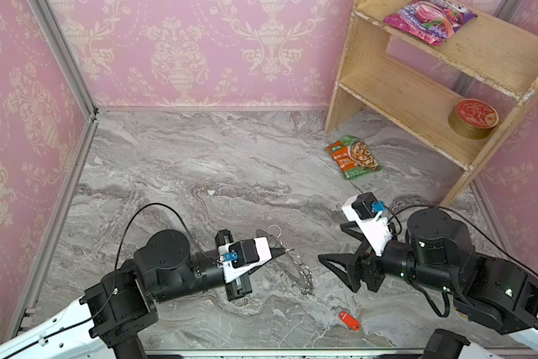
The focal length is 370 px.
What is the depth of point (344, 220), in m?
0.98
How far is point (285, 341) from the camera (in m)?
0.79
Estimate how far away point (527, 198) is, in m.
0.92
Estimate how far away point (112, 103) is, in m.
1.26
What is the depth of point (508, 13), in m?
0.97
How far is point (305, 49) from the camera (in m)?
1.08
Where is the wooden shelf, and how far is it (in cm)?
(446, 78), 118.8 cm
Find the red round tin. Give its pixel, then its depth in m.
(472, 119), 0.863 m
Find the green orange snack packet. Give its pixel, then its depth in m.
(351, 155), 1.103 m
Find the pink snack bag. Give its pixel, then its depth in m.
(433, 19), 0.761 m
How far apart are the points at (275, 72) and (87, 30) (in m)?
0.56
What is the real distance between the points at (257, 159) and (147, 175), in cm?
32.2
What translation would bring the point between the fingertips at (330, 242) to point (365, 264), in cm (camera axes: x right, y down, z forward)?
2.8, 0.6, -10.5
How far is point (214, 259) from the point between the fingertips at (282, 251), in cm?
11.8
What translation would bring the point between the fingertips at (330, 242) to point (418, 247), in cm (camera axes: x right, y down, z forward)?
8.1, -3.6, -16.5
